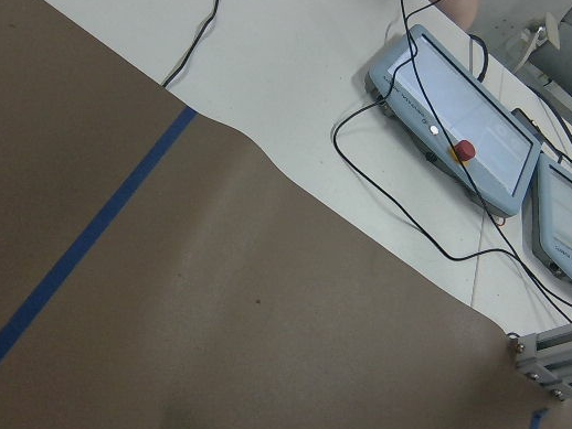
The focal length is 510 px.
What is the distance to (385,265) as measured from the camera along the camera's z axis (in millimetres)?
450

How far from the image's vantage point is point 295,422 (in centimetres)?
34.3

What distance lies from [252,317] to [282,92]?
36.9 cm

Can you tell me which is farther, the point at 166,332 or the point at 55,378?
the point at 166,332

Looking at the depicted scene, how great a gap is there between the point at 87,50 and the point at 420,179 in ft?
1.55

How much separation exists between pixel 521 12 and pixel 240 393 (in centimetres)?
220.6

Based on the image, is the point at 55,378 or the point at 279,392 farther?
the point at 279,392

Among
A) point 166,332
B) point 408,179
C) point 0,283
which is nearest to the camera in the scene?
point 0,283

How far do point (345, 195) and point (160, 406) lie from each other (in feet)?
1.23

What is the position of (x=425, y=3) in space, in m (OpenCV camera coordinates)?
(0.265, -0.401, 0.965)

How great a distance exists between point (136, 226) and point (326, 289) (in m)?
0.15

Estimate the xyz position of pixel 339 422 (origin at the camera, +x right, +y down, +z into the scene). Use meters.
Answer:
(0.037, 0.146, 0.359)

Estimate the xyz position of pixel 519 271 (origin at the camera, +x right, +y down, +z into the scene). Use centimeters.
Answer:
(33.4, 8.2, 73.0)

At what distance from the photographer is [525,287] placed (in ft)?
2.36

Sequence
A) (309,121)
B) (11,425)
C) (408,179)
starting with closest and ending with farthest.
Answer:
(11,425) < (309,121) < (408,179)

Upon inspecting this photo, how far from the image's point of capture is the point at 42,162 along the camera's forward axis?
13.20 inches

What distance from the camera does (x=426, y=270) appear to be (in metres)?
0.64

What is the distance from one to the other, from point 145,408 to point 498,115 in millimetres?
747

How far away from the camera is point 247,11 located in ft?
2.27

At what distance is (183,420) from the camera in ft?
1.01

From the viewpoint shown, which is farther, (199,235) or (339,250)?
(339,250)

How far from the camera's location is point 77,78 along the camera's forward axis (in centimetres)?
37.7

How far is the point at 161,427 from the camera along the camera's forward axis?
30.1 centimetres
